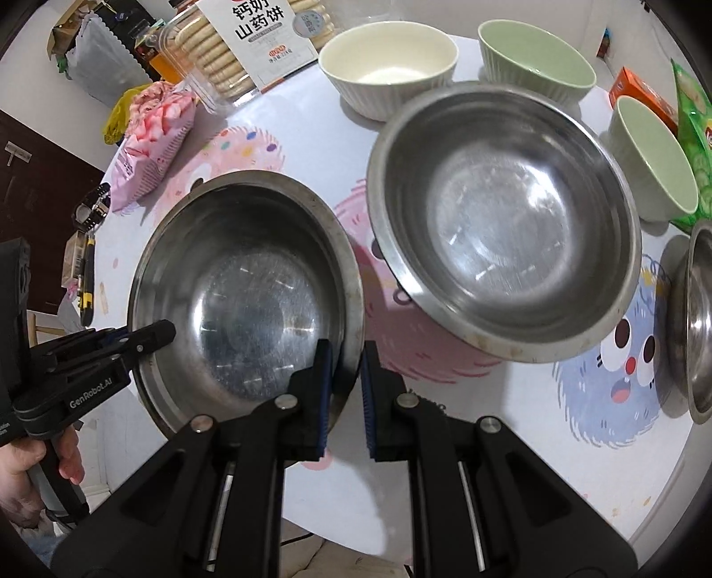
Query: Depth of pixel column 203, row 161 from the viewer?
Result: 260 mm
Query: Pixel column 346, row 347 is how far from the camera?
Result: 115 mm
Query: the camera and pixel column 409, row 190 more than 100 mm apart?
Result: yes
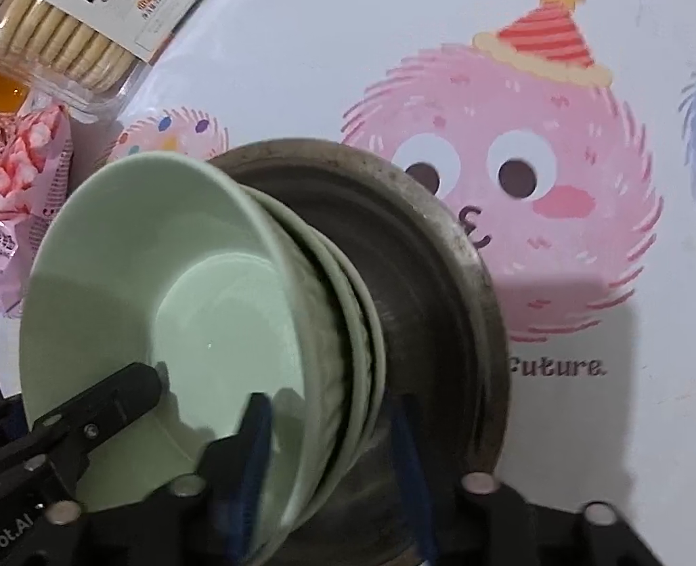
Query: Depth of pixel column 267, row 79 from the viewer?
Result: 234 mm
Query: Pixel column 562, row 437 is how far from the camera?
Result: 156 mm
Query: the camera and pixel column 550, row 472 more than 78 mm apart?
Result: yes
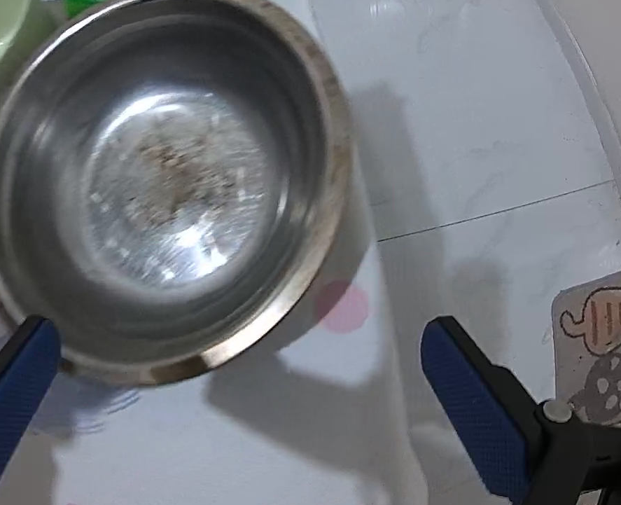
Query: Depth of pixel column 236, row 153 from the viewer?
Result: 211 mm
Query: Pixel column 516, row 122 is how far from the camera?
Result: 915 mm
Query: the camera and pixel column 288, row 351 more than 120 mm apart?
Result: yes
